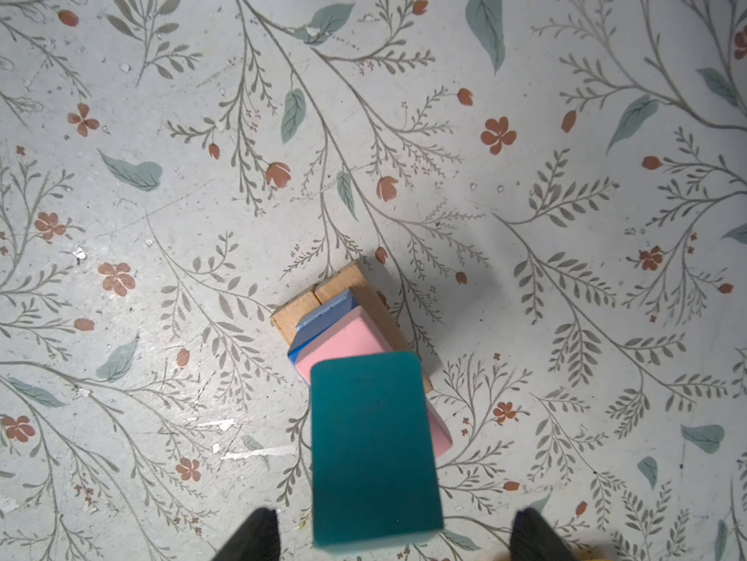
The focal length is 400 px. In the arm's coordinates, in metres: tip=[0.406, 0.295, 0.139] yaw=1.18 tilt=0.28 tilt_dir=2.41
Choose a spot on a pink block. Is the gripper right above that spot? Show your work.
Pink block: at (352, 338)
Spot straight below the gripper: (393, 531)
Error right in the picture ≈ -0.009 m
Error up in the picture ≈ 0.029 m
Picture right, in the arm's axes = (cos(yaw), sin(yaw)) = (cos(1.18), sin(1.18)) = (0.381, 0.925)
Picture up, in the arm's axes = (-sin(yaw), cos(yaw)) = (-0.925, 0.381)
Move = error right · picture right + error up · picture up = -0.009 · (0.381, 0.925) + 0.029 · (-0.925, 0.381) = (-0.030, 0.003) m
New position = tip + move = (0.406, 0.295) + (-0.030, 0.003) = (0.376, 0.298) m
Length of the move = √((-0.030)² + 0.003²) = 0.030 m
Lined up (within 0.02 m)? 0.030 ≥ 0.02, so no
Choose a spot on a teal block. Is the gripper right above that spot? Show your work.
Teal block: at (372, 475)
Spot straight below the gripper: (393, 531)
Error right in the picture ≈ -0.004 m
Error up in the picture ≈ 0.011 m
Picture right, in the arm's axes = (cos(yaw), sin(yaw)) = (cos(1.18), sin(1.18)) = (0.381, 0.925)
Picture up, in the arm's axes = (-sin(yaw), cos(yaw)) = (-0.925, 0.381)
Move = error right · picture right + error up · picture up = -0.004 · (0.381, 0.925) + 0.011 · (-0.925, 0.381) = (-0.012, 0.000) m
New position = tip + move = (0.406, 0.295) + (-0.012, 0.000) = (0.394, 0.295) m
Length of the move = √((-0.012)² + 0.000²) = 0.012 m
Lined up (within 0.02 m)? 0.012 < 0.02, so yes
